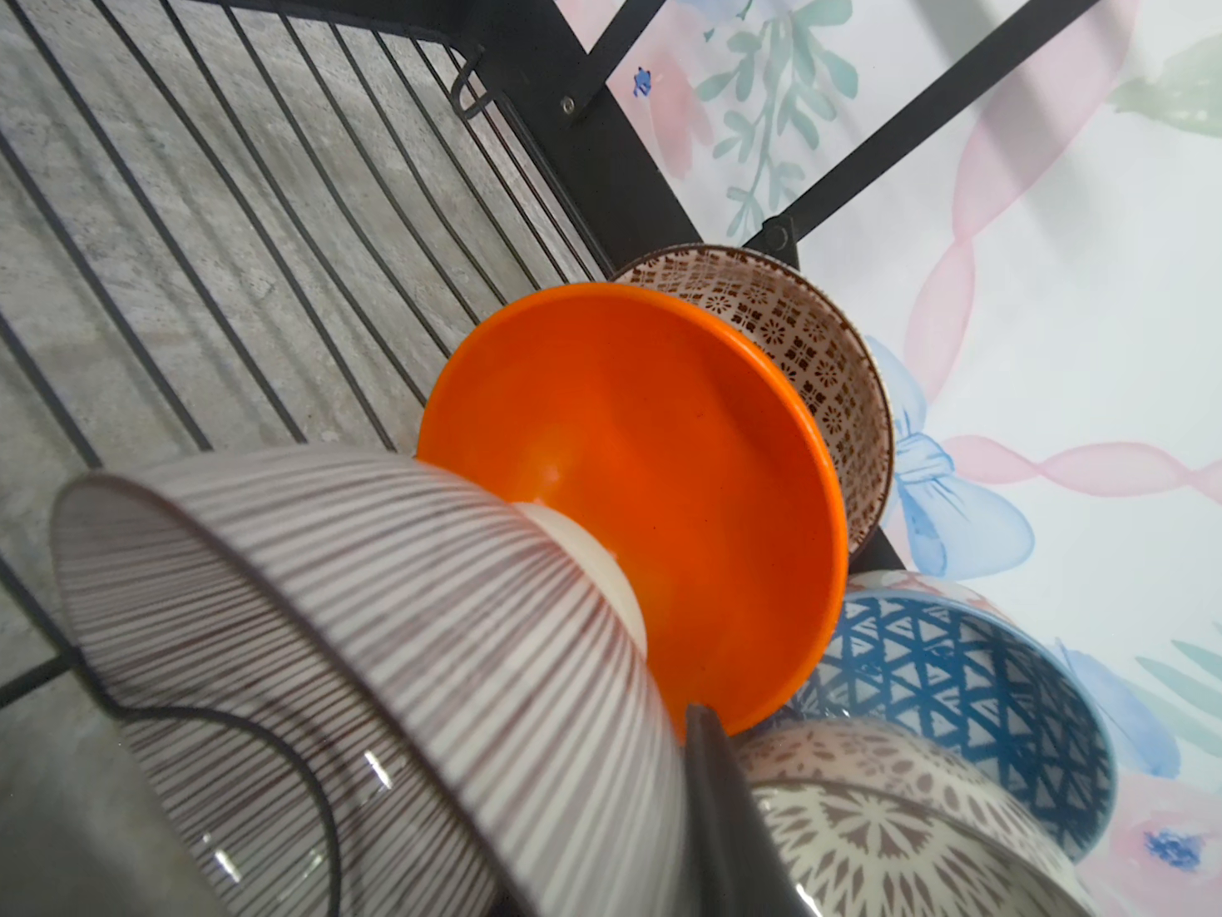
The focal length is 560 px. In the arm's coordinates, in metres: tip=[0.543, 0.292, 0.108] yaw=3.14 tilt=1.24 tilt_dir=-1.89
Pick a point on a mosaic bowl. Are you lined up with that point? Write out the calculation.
Mosaic bowl: pixel (826, 333)
Going straight down, the gripper lands at: (415, 786)
Offset right in the image ≈ 0.042 m
Offset up in the image ≈ 0.095 m
Image right, in the arm's axes = (cos(yaw), sin(yaw)) = (cos(3.14), sin(3.14)) = (-1.000, 0.002)
Image up, in the arm's axes = (-sin(yaw), cos(yaw)) = (-0.002, -1.000)
Move = offset right × image right + offset up × image up = 0.042 × (-1.000, 0.002) + 0.095 × (-0.002, -1.000) = (-0.042, -0.095) m
New position = tip + move = (0.543, 0.292) + (-0.042, -0.095) = (0.501, 0.197) m
Distance to move = √((-0.042)² + (-0.095)²) = 0.104 m
Lined up (within 0.02 m)? 0.104 ≥ 0.02, so no
